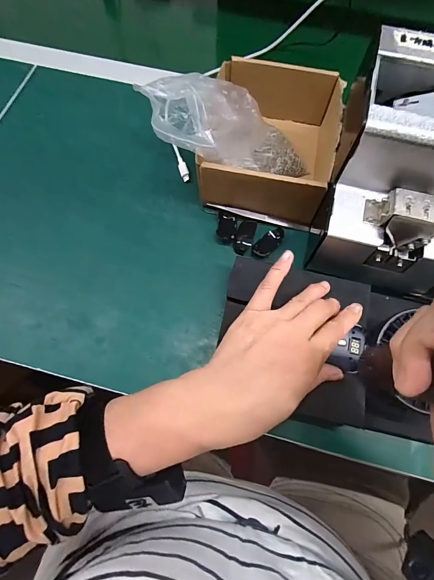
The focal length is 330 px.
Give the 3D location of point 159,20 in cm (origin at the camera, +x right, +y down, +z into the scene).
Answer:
(-20.9, -97.5, 120.0)

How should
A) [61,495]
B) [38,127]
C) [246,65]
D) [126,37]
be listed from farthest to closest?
[126,37]
[38,127]
[246,65]
[61,495]

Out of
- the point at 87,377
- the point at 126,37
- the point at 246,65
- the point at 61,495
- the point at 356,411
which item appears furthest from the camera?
the point at 126,37

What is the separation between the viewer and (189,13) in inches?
48.44

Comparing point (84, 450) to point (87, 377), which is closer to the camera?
point (84, 450)

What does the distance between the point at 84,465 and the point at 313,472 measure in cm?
34.1

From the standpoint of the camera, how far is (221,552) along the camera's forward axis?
0.258m

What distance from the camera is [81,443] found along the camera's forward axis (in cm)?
22.2

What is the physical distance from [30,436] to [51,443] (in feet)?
0.047

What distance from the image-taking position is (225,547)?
0.867 ft

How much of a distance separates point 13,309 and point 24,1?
1.022 meters

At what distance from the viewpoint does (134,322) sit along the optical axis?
1.113 ft

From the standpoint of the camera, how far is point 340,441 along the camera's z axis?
35.7 centimetres

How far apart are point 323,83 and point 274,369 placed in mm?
361

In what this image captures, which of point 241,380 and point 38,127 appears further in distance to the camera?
point 38,127

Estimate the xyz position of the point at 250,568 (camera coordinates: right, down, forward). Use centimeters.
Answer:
(2.5, 20.8, 24.8)

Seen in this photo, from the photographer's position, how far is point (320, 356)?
0.247 m

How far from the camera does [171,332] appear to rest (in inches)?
13.26

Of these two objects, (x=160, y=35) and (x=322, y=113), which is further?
(x=160, y=35)

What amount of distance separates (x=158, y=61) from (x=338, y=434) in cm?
145.9

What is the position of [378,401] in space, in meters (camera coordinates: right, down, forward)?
(0.140, 0.096, 0.287)

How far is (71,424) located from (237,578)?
159 millimetres

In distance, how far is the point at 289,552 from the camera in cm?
27.5
